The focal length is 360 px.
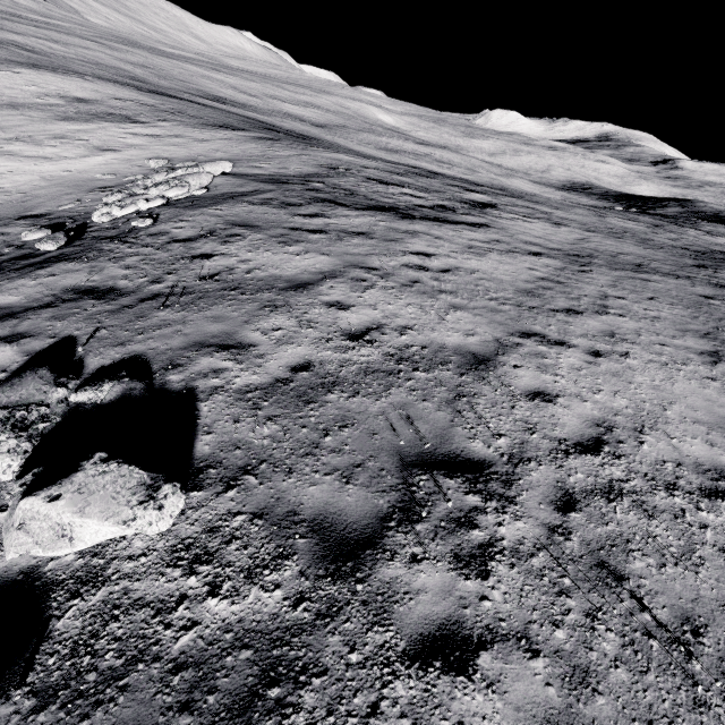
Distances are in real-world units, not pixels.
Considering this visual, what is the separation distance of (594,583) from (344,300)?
235 inches

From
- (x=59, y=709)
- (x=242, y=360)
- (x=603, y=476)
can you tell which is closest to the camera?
(x=59, y=709)

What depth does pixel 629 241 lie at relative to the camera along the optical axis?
1798 cm

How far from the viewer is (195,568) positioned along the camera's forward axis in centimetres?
347

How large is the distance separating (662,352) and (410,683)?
837 cm

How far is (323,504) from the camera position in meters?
3.99

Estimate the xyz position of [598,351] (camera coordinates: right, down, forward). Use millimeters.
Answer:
(4826, -220, 7406)

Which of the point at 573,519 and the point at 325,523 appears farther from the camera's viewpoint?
the point at 573,519

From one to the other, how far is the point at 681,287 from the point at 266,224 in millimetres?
14017

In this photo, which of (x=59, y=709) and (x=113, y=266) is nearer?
(x=59, y=709)

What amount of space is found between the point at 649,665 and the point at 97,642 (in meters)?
4.77

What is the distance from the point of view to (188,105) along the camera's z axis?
3178 cm

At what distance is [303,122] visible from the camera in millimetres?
63875

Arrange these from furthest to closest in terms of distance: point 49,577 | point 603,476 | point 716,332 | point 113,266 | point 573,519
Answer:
point 716,332, point 113,266, point 603,476, point 573,519, point 49,577

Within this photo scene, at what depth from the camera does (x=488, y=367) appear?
251 inches

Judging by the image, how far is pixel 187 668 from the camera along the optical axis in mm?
2914

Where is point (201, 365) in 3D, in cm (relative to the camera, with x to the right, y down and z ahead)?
(-256, 4, 575)

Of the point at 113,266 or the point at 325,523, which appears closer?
the point at 325,523

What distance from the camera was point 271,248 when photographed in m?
9.45

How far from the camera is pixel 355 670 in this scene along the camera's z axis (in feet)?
9.40

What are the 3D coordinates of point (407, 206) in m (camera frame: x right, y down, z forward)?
(1.83, -6.37, 14.83)

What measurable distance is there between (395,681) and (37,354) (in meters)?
7.07

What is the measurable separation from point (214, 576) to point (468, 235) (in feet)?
41.1
